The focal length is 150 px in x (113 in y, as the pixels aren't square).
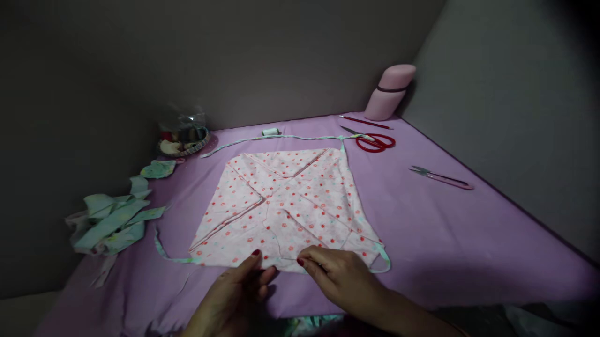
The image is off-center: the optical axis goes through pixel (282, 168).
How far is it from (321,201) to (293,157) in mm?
166

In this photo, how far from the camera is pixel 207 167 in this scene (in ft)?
1.32

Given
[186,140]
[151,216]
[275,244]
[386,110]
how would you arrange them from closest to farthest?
1. [275,244]
2. [151,216]
3. [386,110]
4. [186,140]

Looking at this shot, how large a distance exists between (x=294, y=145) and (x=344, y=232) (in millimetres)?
302

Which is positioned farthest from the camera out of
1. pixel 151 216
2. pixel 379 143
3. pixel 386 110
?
pixel 386 110

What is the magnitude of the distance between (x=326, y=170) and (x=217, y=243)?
11.34 inches

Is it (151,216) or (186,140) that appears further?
(186,140)

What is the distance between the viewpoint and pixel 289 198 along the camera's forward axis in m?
0.30

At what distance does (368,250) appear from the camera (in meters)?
0.23

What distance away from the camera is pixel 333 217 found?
0.886 feet

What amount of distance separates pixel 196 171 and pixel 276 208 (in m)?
0.26

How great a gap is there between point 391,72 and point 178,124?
62.4cm

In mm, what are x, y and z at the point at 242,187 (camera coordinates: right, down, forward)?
(-93, 58, 343)

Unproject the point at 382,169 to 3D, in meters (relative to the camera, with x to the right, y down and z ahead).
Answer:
(0.228, 0.001, 0.332)

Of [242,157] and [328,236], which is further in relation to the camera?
[242,157]

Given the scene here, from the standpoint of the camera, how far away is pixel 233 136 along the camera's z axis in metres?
0.50

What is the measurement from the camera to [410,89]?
383 millimetres

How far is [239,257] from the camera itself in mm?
233

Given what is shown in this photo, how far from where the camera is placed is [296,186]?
32.0cm

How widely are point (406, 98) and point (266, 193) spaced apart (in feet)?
1.66

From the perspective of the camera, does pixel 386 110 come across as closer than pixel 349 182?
No

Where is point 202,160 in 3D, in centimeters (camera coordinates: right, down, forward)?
(-23.7, -3.4, 43.2)

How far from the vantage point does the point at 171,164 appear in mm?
419
